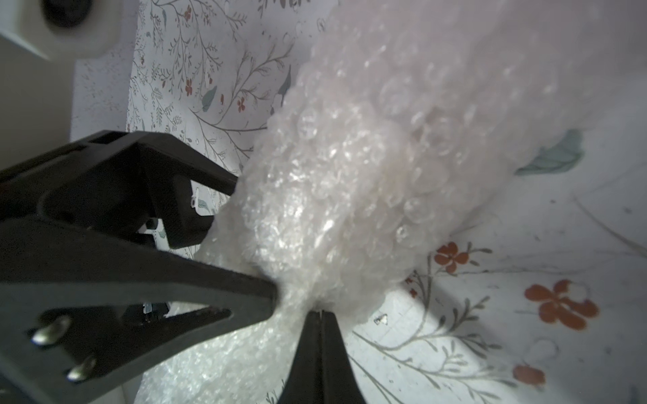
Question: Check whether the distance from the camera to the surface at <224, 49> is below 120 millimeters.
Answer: no

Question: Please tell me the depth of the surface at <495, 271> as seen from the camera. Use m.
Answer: Roughly 0.092 meters from the viewpoint.

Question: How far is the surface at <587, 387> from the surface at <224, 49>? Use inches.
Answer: 11.5 inches

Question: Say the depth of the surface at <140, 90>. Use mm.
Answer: The depth is 366 millimeters.

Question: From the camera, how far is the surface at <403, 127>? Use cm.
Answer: It's about 6.2 centimeters away.

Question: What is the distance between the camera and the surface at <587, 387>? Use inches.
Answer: I'd estimate 3.0 inches.

